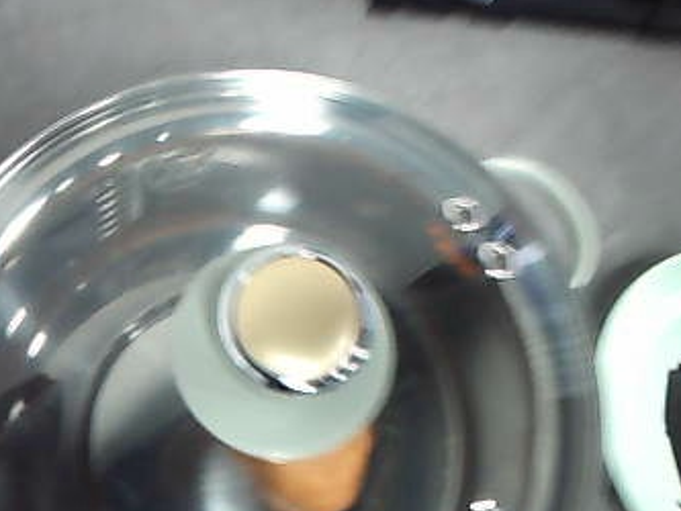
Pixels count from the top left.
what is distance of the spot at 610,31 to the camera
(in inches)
24.4 in
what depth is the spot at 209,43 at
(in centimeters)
55.2 cm
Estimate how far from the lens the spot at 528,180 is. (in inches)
16.0 in
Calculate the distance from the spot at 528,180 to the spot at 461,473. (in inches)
5.3 in
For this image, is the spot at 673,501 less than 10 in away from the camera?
No
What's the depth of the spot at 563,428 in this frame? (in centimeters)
35.1 cm
